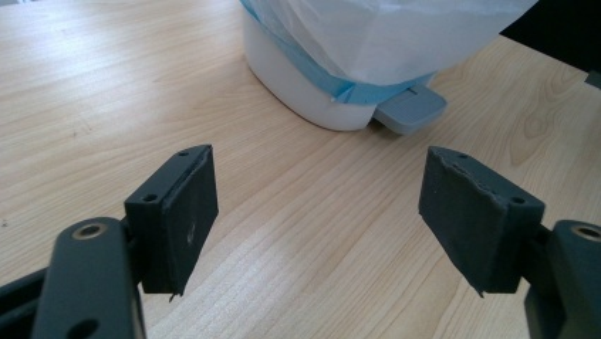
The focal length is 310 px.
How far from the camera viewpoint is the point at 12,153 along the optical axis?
8.54 inches

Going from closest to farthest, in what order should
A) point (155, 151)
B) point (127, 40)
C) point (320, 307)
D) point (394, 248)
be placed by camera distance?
point (320, 307), point (394, 248), point (155, 151), point (127, 40)

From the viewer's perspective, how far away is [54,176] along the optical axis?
0.210 m

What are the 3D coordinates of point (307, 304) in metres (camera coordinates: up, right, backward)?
(-0.079, 0.004, -0.179)

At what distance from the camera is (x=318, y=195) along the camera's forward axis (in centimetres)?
23.1

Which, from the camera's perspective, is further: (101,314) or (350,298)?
(350,298)

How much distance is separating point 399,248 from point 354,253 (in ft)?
0.109

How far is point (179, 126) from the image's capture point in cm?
25.7

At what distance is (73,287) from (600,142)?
1.483 feet

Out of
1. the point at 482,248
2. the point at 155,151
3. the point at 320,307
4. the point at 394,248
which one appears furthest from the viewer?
the point at 155,151

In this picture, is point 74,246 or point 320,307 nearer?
point 74,246

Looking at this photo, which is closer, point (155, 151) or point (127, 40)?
point (155, 151)

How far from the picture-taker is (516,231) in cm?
7.2

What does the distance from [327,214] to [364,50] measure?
11.2cm

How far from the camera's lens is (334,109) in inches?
10.05

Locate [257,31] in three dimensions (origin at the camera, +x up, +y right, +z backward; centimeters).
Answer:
(11.9, -3.7, -26.7)

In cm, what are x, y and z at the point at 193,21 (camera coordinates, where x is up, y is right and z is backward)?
(18.0, -13.0, -37.4)

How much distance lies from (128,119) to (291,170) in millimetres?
143

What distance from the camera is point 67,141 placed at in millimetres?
231

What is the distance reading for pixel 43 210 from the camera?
0.634ft

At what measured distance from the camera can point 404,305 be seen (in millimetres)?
186

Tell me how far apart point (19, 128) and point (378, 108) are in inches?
11.11

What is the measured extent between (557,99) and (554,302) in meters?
0.417
